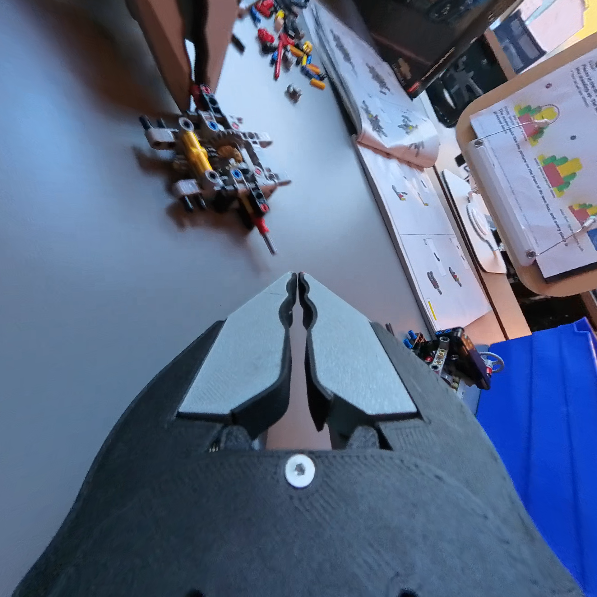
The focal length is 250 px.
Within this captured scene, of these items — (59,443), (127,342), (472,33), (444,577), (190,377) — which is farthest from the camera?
(472,33)

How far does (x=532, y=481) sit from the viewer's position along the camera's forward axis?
192 mm

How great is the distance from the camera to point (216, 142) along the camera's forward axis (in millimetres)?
156

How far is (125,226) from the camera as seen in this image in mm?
130

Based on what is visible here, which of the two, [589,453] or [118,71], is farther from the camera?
[589,453]

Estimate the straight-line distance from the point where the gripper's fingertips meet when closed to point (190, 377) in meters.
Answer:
0.093

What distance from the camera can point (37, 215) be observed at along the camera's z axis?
11.1cm

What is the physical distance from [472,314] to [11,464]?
1.429 ft

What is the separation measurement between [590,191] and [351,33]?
0.450 meters

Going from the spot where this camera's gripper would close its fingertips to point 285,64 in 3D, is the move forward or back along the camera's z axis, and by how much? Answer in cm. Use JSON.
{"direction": "forward", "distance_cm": 11.9}

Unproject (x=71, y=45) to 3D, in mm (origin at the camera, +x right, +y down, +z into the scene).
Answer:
(-129, -144, 142)

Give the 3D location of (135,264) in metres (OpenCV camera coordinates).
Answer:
(-0.083, -0.017, 0.128)

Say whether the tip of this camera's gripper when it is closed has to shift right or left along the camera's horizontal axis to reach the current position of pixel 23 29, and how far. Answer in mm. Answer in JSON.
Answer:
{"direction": "left", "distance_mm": 142}

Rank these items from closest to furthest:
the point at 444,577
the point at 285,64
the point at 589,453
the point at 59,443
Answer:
the point at 444,577, the point at 59,443, the point at 589,453, the point at 285,64

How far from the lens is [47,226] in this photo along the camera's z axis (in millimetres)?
111

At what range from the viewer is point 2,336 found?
0.094 m

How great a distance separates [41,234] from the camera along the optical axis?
109mm

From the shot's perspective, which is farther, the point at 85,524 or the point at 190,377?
the point at 190,377

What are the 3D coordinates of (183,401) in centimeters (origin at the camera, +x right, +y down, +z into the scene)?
(-3.1, 2.7, 6.7)

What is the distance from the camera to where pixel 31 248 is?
0.106m

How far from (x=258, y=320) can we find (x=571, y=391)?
310 millimetres

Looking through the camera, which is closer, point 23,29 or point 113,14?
point 23,29

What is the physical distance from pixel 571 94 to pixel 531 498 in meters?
0.527

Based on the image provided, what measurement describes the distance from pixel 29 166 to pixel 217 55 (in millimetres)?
125

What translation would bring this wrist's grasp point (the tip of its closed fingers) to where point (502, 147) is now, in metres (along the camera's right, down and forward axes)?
(0.319, -0.221, 0.238)

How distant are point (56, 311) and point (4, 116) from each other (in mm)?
95

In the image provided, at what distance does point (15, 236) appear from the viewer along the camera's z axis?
104mm
